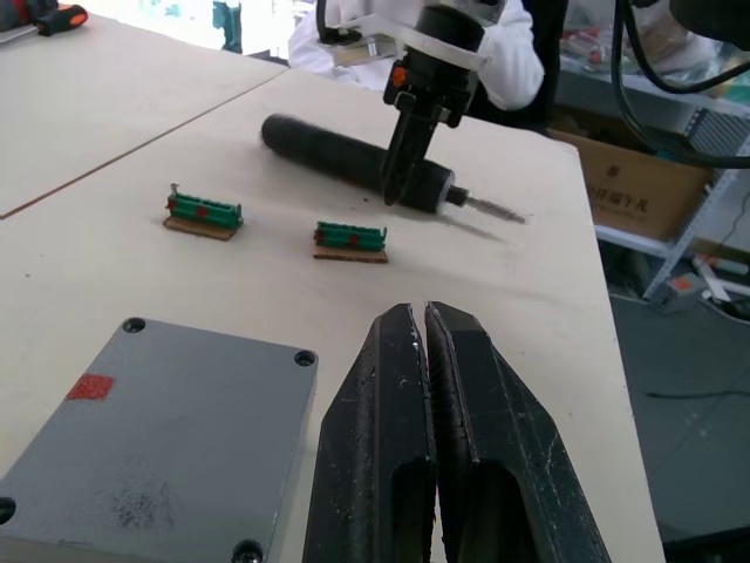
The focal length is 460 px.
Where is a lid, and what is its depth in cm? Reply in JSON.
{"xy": [151, 453], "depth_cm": 13.1}
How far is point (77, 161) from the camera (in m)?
0.338
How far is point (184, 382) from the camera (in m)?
0.152
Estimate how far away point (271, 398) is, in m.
0.154
